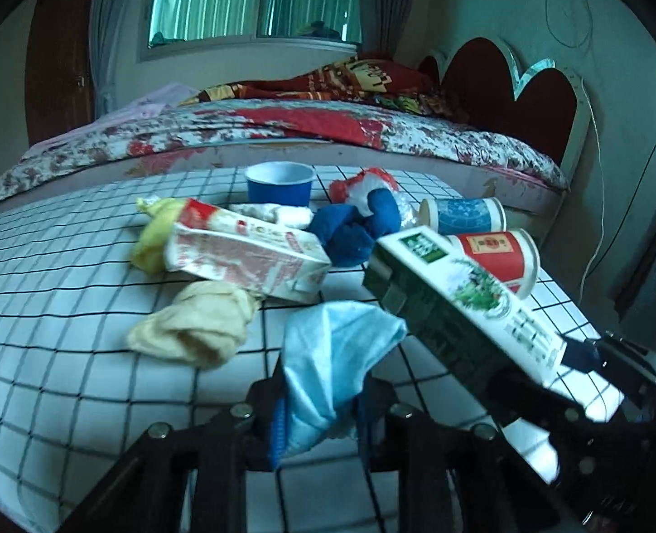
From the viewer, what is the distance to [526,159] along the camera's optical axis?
2.194 feet

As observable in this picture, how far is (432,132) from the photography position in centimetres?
60.4

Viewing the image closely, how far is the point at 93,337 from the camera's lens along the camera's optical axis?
0.15 meters

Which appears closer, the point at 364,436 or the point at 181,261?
the point at 364,436

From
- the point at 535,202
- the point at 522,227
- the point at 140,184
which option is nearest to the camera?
the point at 140,184

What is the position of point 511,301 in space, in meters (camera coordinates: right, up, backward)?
(0.106, -0.018, -0.134)

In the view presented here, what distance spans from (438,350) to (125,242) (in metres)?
0.33

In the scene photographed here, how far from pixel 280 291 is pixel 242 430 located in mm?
126

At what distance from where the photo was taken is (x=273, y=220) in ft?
0.70

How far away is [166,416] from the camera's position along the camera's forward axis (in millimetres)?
122

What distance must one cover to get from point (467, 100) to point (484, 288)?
5.108 ft

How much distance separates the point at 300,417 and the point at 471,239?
193mm

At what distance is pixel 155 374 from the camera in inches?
5.59

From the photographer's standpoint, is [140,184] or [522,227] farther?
[522,227]

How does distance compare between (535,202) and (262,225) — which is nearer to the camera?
(262,225)

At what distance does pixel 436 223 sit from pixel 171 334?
0.793ft

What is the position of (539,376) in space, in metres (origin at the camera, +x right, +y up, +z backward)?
(0.101, -0.049, -0.095)

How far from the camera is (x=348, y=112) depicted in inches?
24.67

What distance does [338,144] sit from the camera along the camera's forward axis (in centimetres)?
53.4

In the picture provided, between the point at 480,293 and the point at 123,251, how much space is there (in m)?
0.33

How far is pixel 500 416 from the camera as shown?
0.10 meters

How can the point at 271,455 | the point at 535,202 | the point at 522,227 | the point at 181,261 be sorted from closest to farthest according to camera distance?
1. the point at 271,455
2. the point at 181,261
3. the point at 535,202
4. the point at 522,227

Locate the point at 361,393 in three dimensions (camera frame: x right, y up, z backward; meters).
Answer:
(0.011, -0.043, -0.086)
